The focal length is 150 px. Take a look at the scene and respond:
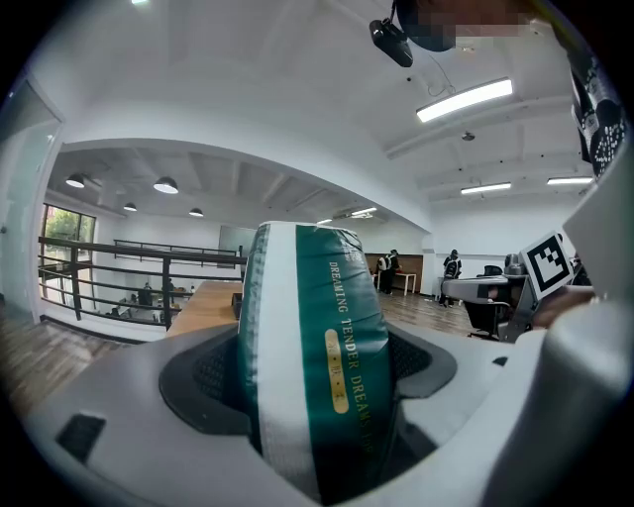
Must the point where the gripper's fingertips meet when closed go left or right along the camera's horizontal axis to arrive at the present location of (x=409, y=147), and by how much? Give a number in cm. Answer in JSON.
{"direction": "right", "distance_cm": 197.3}

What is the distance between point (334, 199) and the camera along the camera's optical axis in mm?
5640

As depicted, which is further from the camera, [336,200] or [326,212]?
[326,212]

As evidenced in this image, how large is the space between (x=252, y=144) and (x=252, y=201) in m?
5.46

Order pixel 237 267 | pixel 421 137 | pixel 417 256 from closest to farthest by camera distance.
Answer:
pixel 421 137, pixel 417 256, pixel 237 267

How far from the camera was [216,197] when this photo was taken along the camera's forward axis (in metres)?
5.51

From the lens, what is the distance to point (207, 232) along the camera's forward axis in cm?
561.9

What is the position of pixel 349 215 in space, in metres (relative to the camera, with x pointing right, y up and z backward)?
(1.327, 1.407, -5.686)

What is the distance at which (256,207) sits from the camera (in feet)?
21.20

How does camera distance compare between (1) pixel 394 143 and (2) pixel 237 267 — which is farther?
(2) pixel 237 267

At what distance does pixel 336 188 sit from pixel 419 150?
7.899 feet

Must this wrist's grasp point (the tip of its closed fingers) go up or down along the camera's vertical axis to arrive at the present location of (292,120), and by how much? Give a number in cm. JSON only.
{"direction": "up", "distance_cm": 189.2}

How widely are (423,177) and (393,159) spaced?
1334 mm

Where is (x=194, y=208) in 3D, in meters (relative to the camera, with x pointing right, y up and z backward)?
(-4.520, 1.609, -4.615)

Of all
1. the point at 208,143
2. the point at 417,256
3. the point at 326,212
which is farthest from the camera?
the point at 326,212

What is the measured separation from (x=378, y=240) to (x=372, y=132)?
4.32 meters

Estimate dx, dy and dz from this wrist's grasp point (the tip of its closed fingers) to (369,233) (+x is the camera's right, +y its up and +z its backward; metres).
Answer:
(2.362, 0.852, -6.251)

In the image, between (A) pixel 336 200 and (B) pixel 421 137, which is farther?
(A) pixel 336 200

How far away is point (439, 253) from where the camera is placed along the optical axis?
408.3cm

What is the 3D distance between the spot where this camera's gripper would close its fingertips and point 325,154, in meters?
2.39

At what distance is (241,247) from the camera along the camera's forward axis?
6.14m

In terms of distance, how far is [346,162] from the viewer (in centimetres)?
220.1

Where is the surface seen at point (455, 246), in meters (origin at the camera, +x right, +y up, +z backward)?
(4.362, 0.161, -3.665)

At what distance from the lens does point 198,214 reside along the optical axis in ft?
15.57

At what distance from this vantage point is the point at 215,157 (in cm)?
339.2

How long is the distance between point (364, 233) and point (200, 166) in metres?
6.73

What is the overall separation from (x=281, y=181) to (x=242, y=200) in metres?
2.56
